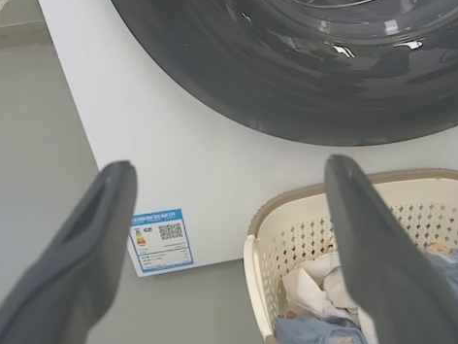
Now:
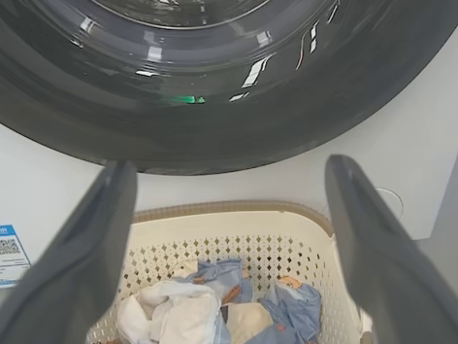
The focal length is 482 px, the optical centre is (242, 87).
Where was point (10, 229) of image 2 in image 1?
[177, 213]
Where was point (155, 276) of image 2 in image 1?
[314, 250]
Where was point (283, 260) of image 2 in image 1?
[432, 228]
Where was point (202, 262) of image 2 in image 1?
hidden
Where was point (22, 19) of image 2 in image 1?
[229, 2]
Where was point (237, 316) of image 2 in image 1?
hidden
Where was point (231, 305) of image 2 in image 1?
hidden
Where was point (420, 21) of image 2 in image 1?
out of view
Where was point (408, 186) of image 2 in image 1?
out of view
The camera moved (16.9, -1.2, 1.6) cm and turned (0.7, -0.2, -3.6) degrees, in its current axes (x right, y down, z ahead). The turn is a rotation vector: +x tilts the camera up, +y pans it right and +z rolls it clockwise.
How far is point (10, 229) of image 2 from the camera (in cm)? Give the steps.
Match in image 1: (177, 213)
Lens distortion: small
Corrected for the turn = (177, 213) rotated by (-0.7, 0.2, 3.6) degrees = (171, 215)
Parallax in x = 171 - 10 = 161 px
Pixels from centre = 171 - 242 = -71 px
Depth = (focal length * move right - pixels from centre * move ahead) / parallax = (482 * 16.9 - (-71) * 1.6) / 161 = (8145.8 - (-113.6)) / 161 = 8259.4 / 161 = 51.3 cm
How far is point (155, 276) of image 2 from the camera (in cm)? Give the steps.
Match in image 1: (314, 250)
Lens distortion: small
Corrected for the turn = (314, 250) rotated by (-0.7, 0.2, 3.6) degrees = (305, 261)
Parallax in x = 305 - 155 = 150 px
Pixels from centre = 305 - 242 = 63 px
Depth = (focal length * move right - pixels from centre * move ahead) / parallax = (482 * 16.9 - 63 * 1.6) / 150 = (8145.8 - 100.8) / 150 = 8045 / 150 = 53.6 cm
